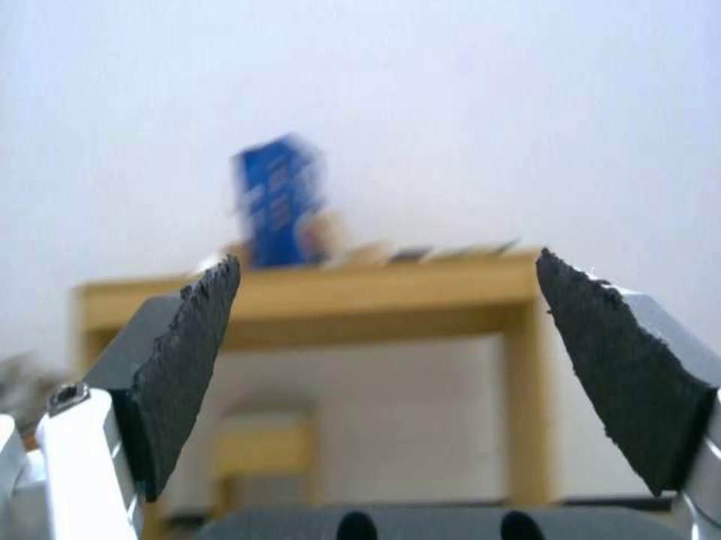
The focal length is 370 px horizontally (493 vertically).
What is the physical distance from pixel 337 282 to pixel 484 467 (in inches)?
34.83

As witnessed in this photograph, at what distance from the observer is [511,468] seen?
1249 millimetres

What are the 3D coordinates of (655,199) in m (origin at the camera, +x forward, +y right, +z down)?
(1.442, 1.153, -0.187)

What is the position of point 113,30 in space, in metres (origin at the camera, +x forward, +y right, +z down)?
(1.580, -1.079, -0.756)

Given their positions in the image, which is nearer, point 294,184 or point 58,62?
point 294,184

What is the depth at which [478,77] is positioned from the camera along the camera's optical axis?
148.8cm

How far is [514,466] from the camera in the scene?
4.050 ft

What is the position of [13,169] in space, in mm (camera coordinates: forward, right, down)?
(1607, -1536, -309)

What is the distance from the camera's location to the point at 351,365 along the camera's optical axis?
1546 mm

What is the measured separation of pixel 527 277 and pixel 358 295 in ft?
1.648

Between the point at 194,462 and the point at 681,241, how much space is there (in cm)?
208.7

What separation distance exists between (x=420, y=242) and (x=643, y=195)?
2.903 feet

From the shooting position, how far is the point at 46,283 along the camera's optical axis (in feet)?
5.270

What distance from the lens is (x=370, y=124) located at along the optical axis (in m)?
1.516

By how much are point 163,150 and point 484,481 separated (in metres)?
1.698

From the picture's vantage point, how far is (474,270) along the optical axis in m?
1.102

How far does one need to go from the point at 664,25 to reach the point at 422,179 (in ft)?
3.413

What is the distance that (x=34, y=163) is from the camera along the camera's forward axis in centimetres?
160.2

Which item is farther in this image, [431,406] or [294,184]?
[431,406]

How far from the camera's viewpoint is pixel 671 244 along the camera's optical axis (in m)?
1.435
